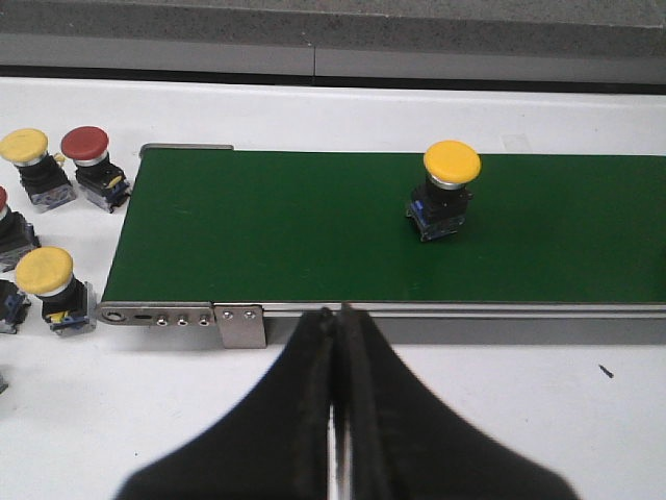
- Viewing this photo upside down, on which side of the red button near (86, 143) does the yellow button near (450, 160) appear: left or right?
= left
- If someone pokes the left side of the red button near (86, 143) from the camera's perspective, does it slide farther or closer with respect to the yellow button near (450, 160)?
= closer
